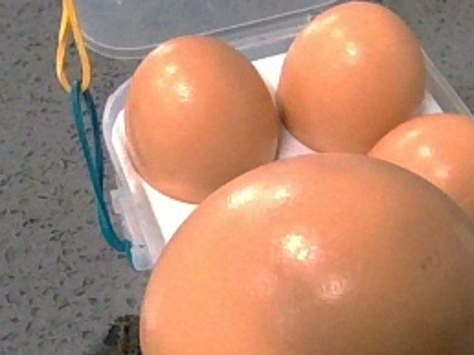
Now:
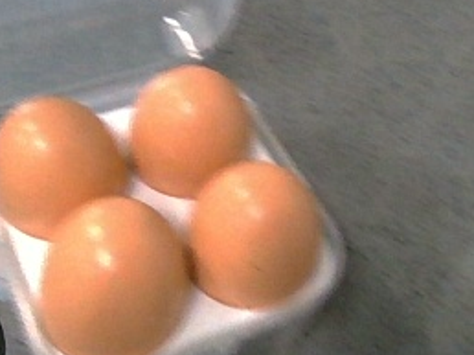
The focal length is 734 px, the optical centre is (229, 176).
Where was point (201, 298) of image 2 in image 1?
hidden
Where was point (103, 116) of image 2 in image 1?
[253, 63]
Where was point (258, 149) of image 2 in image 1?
[433, 104]
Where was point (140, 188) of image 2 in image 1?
[296, 147]
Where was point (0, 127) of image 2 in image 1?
[138, 71]
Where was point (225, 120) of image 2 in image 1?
[399, 65]
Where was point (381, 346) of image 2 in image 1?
out of view
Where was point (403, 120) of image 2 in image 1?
out of view
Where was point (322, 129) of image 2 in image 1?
out of view
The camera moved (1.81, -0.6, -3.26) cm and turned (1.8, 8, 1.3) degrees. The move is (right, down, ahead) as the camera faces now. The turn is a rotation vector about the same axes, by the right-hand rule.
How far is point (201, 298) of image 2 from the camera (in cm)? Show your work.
In image 1: hidden, so can't triangulate
Depth ~ 21.2 cm
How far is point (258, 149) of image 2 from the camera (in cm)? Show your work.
In image 1: (433, 104)
Lens distortion: small
With the camera's turn undone = (433, 104) rotated by (-1.8, -8, -1.3) degrees = (324, 126)
Shift in x = 324 - 258 = 66 px
Pixels from centre = 324 - 229 = 95 px
Depth = (focal length * move right - pixels from centre * move ahead) / shift = (734 * 1.81 - 95 * (-3.26)) / 66 = (1328.54 - (-309.7)) / 66 = 1638.24 / 66 = 24.8 cm
